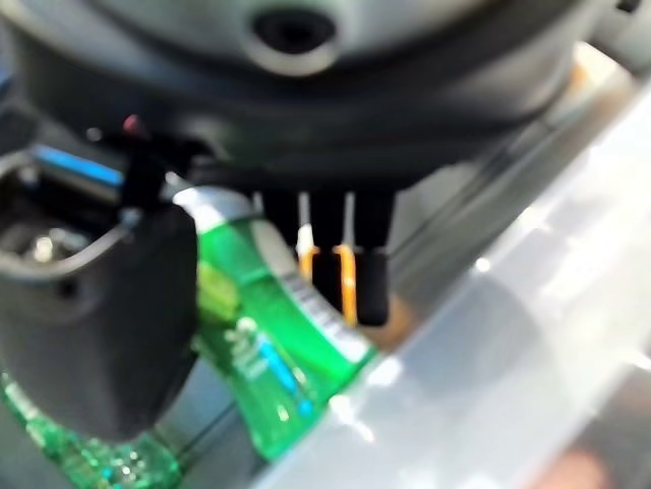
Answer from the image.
Ranking the point at x=552, y=344 and the point at x=105, y=288 by depth, the farther comes out as the point at x=552, y=344.
Ranking the point at x=452, y=149 and the point at x=477, y=365 by depth, the farther comes out as the point at x=477, y=365.
Relative to the camera, the point at x=529, y=427 sits at a depth of 0.079 m.
The distance between the lens and the point at x=601, y=234 is 0.088 m.
